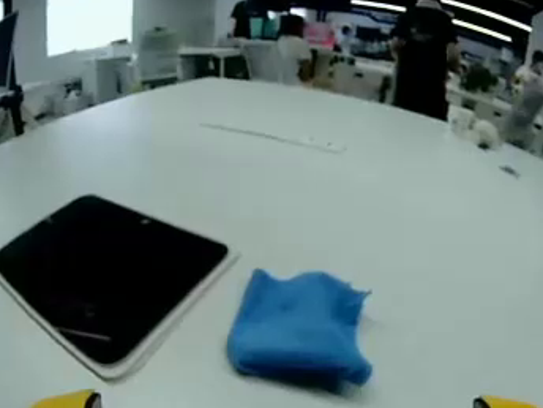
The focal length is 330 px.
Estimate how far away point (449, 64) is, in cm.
196.3
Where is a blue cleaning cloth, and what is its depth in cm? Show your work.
Pixel: (295, 326)
Endpoints: (234, 324), (355, 330)
Apparent size = √((355 − 234)² + (330 − 324)²) = 121 px
Actual size ≈ 8.4 cm
Distance = focal length × actual size / apparent size = 330 × 8.4 / 121 = 22.9 cm
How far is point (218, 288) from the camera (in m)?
0.266
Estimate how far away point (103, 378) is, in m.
0.187
